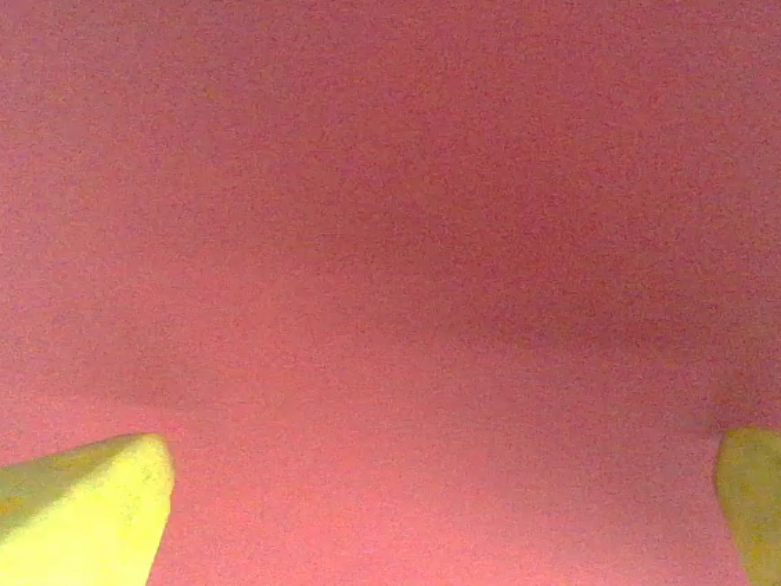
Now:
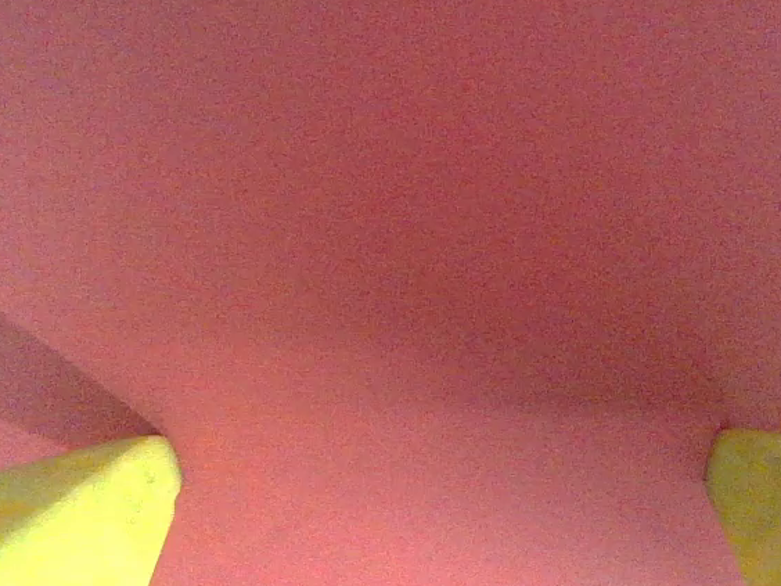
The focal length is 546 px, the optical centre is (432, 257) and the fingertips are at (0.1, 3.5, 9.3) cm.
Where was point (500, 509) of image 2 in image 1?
[499, 469]
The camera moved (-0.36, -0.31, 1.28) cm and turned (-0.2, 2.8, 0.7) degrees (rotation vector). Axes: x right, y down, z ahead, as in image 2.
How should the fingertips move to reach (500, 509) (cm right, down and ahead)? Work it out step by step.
Match in image 1: (499, 469)
Lens distortion: small
With the camera's turn undone = (499, 469) rotated by (0.2, -2.8, -0.7) degrees = (475, 465)
Shift in y = 465 - 509 = -44 px
Pixels from centre = 465 - 257 = 208 px
Depth = (focal length * move down - pixels from centre * move ahead) / shift = (546 * (-0.31) - 208 * 1.28) / (-44) = (-169.26 - 266.24) / (-44) = -435.5 / (-44) = 9.9 cm
Right of the camera = (x - centre x) * depth / focal length = (500 - 432) * 9.9 / 546 = 1.2 cm
Down from the camera = (y - centre y) * depth / focal length = (509 - 257) * 9.9 / 546 = 4.6 cm
From the fingertips = (right, down, depth) - fingertips = (1.2, 4.6, 9.9) - (0.1, 3.5, 9.3) = (1.1, 1.1, 0.6) cm
Between the fingers? maybe
